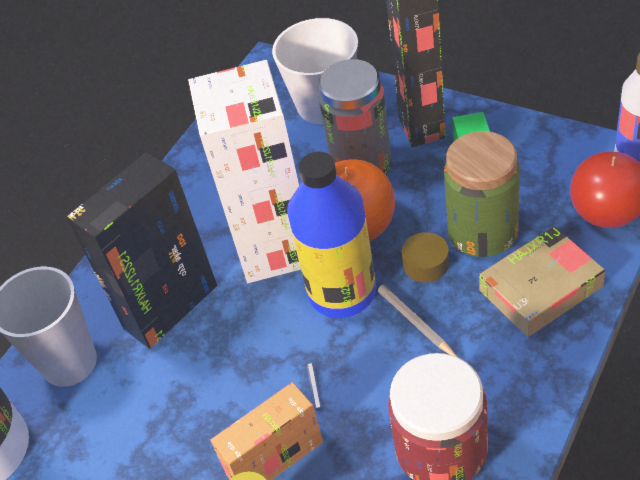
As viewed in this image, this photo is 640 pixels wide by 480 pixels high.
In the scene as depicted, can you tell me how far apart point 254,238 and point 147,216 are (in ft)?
0.385

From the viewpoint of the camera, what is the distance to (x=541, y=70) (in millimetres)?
2005

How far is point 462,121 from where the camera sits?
1033 mm

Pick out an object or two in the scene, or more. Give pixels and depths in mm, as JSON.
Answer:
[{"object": "box", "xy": [270, 436], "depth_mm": 796}, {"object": "cup", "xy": [312, 56], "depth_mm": 1116}]

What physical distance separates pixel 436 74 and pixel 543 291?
0.817 ft

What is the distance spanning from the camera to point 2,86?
2.209 m

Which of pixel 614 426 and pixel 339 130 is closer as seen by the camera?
pixel 339 130

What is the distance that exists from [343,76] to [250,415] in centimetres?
34.7

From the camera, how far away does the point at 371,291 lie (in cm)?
93.4

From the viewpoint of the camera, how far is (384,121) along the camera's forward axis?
0.988m

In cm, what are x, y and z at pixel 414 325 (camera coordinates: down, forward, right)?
(7.9, 92.0, 8.7)

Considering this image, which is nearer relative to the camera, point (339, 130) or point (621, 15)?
point (339, 130)

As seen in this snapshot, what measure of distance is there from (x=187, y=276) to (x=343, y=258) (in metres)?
0.160

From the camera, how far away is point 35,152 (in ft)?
6.748

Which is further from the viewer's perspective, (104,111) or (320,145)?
(104,111)

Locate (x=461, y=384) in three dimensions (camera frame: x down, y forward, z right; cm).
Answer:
(11.1, 76.6, 10.9)

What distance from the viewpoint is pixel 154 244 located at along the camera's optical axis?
87.7cm

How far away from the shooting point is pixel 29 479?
0.873 meters
